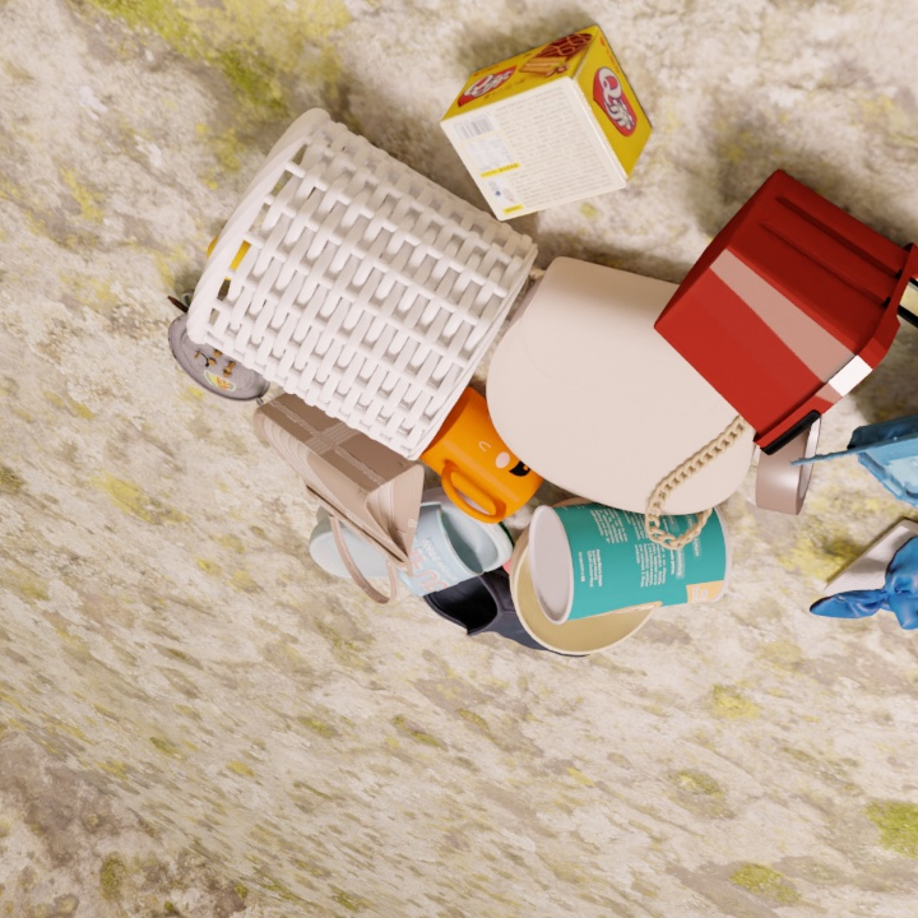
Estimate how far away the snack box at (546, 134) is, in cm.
75.8
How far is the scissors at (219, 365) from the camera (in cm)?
111.4
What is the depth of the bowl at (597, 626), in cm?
108.9
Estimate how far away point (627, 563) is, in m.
0.948
